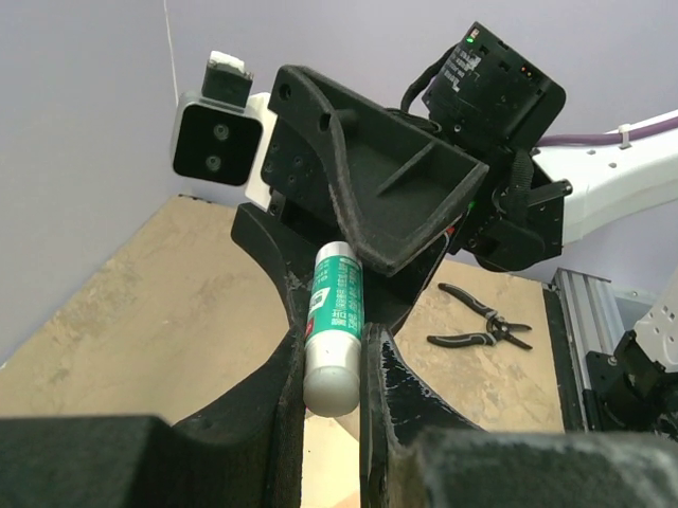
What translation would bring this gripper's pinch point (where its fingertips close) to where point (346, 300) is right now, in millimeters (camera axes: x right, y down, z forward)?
(1, -11, -8)

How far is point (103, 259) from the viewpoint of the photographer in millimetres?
722

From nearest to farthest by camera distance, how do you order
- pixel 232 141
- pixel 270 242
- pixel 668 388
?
pixel 270 242
pixel 232 141
pixel 668 388

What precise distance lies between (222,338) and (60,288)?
0.234m

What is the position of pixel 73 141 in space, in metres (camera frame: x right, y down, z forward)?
(-0.346, -0.147, 0.615)

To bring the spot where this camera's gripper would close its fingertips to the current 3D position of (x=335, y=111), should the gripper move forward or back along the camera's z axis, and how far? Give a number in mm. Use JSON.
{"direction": "forward", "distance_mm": 40}

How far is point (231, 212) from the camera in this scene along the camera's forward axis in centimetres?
86.3

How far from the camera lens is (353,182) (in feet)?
0.525

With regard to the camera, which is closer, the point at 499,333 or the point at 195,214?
the point at 499,333

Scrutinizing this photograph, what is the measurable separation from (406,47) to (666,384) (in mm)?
557

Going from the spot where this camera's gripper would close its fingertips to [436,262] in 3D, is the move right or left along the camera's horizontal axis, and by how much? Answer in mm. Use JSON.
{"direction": "right", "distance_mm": 44}

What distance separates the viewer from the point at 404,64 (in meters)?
0.670

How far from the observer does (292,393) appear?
8.9cm

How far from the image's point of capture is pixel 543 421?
0.582 meters

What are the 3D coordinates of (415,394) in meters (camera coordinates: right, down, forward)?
(0.015, 0.028, 0.089)

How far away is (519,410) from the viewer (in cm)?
59.4

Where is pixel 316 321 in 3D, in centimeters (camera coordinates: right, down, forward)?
(-0.6, 2.0, 13.5)

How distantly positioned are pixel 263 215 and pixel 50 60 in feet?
1.577

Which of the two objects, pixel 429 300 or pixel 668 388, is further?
pixel 429 300

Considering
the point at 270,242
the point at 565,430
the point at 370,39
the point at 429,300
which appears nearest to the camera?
the point at 270,242

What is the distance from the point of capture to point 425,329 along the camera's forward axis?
0.688 meters

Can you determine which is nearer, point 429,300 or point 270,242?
point 270,242

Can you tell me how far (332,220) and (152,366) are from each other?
0.463m

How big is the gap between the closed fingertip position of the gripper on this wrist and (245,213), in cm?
11.1

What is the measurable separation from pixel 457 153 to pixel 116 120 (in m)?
0.642

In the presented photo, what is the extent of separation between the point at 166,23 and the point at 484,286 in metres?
0.678

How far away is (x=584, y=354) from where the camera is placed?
26.56 inches
